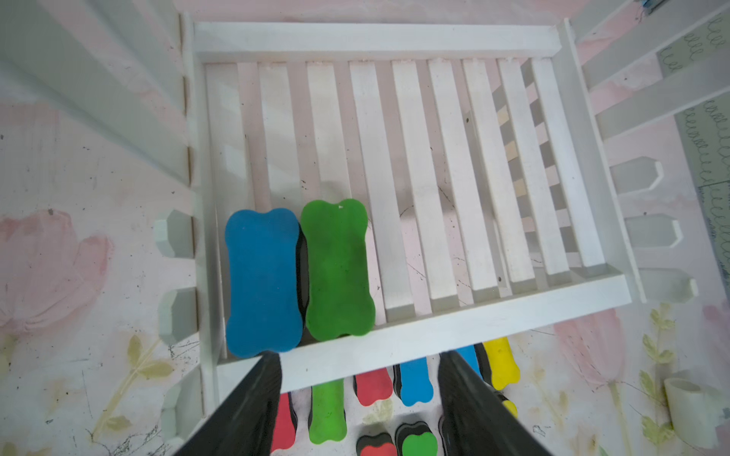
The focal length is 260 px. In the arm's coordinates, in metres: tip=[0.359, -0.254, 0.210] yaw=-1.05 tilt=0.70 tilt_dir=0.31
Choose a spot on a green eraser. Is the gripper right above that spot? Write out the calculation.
Green eraser: pixel (340, 311)
Where the gripper would land: (344, 337)
Error right in the picture ≈ -0.003 m
Error up in the picture ≈ 0.015 m
Picture right, in the arm's axes = (cos(yaw), sin(yaw)) = (cos(-1.05), sin(-1.05)) = (0.498, -0.867)
Picture up, in the arm's axes = (-sin(yaw), cos(yaw)) = (0.867, 0.498)
Move = error right × picture right + error up × picture up = -0.003 × (0.498, -0.867) + 0.015 × (0.867, 0.498) = (0.012, 0.010) m
Target = tip + move = (0.359, -0.254) + (0.012, 0.010) = (0.371, -0.244) m
Distance to move = √(0.012² + 0.010²) = 0.016 m
Lined up (within 0.02 m)? 0.016 < 0.02, so yes
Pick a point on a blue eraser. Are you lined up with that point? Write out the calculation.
Blue eraser: pixel (264, 325)
Where the gripper would land: (344, 337)
Error right in the picture ≈ -0.042 m
Error up in the picture ≈ 0.009 m
Picture right, in the arm's axes = (cos(yaw), sin(yaw)) = (cos(-1.05), sin(-1.05)) = (0.498, -0.867)
Picture up, in the arm's axes = (-sin(yaw), cos(yaw)) = (0.867, 0.498)
Move = error right × picture right + error up × picture up = -0.042 × (0.498, -0.867) + 0.009 × (0.867, 0.498) = (-0.013, 0.041) m
Target = tip + move = (0.359, -0.254) + (-0.013, 0.041) = (0.346, -0.213) m
Distance to move = √((-0.013)² + 0.041²) = 0.043 m
Lined up (within 0.02 m)? 0.043 ≥ 0.02, so no
